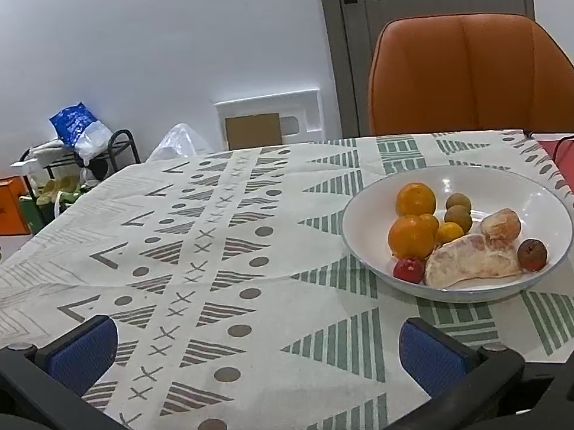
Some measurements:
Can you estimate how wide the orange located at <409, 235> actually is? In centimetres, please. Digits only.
3.9

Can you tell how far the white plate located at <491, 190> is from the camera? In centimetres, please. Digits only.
39.4

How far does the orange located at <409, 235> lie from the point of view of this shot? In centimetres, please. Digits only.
34.4

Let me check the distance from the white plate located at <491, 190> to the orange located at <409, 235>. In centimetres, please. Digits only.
12.7

